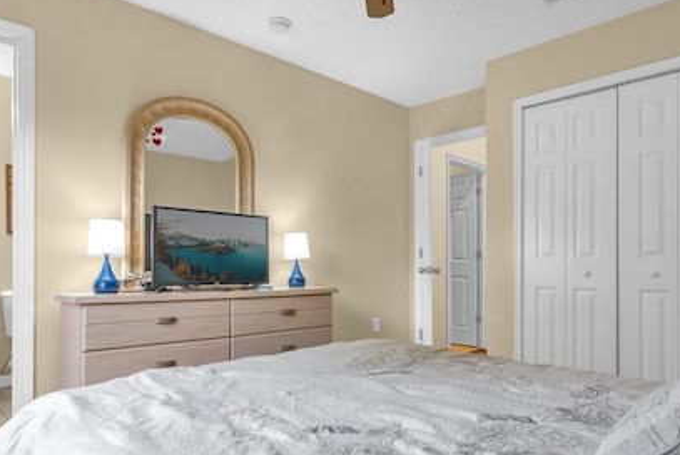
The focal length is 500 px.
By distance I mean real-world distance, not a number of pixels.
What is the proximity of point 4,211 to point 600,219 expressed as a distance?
4616 millimetres

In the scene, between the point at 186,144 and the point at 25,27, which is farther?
the point at 186,144

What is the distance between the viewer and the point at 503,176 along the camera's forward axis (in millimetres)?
3799

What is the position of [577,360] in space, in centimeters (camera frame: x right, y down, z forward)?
(163, 91, 331)

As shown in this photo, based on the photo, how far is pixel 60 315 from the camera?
2781 mm

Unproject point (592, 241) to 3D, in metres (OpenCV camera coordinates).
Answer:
(1.71, 0.10, 3.31)

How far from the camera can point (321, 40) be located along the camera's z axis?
3.64 m

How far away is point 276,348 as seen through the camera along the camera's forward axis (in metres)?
3.18

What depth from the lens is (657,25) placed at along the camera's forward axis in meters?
3.11

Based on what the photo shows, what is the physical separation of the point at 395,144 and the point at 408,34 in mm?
1476

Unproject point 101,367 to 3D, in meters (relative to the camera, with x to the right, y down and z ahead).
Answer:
(-1.20, 0.71, 2.49)

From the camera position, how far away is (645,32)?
124 inches

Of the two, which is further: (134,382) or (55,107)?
(55,107)

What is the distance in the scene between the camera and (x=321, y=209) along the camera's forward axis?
4.17 meters

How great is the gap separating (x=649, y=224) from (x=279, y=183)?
2.55m

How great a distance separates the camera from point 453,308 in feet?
19.5

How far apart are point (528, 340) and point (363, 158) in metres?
2.12

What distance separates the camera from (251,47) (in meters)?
3.79

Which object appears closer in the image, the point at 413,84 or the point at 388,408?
the point at 388,408

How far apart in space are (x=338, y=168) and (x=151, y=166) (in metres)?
1.62

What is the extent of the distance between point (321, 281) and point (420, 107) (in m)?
2.06

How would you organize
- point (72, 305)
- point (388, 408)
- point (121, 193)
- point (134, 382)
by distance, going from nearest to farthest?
point (388, 408)
point (134, 382)
point (72, 305)
point (121, 193)

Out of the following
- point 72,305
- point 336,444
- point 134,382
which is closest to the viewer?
point 336,444
